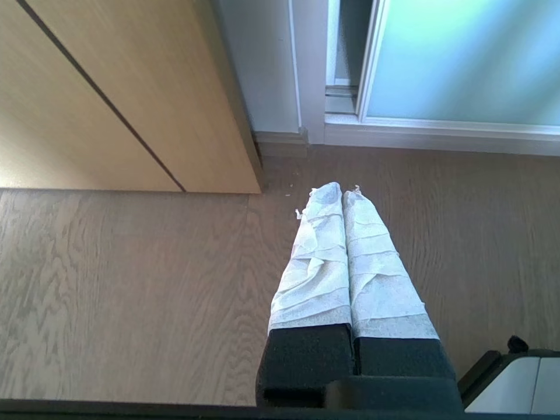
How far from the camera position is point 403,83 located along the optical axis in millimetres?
617

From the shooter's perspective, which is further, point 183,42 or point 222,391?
point 222,391

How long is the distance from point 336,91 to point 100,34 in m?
0.482

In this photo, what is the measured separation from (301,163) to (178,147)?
28.0 centimetres

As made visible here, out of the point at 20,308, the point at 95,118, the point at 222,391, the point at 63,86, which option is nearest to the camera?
the point at 63,86

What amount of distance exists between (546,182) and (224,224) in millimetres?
649

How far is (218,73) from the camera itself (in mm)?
420

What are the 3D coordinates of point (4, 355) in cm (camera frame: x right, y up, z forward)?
(-47.7, -25.3, 68.3)

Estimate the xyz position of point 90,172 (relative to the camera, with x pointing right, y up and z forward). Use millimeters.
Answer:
(-332, 65, 689)

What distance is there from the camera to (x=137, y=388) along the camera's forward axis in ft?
2.114

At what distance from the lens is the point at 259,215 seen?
0.746 metres

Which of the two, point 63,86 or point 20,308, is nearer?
point 63,86

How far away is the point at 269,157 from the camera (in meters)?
0.791

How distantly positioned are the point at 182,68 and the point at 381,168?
18.76 inches

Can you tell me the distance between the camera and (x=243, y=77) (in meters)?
0.589

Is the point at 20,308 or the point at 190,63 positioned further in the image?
the point at 20,308

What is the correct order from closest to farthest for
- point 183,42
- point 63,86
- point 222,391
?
1. point 183,42
2. point 63,86
3. point 222,391

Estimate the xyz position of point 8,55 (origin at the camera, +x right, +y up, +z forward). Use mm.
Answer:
(-284, 162, 417)

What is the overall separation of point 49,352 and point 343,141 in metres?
0.665

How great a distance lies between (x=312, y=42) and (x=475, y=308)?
0.527m

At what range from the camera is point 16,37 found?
0.390m

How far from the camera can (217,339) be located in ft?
2.183

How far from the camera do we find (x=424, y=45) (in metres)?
0.538
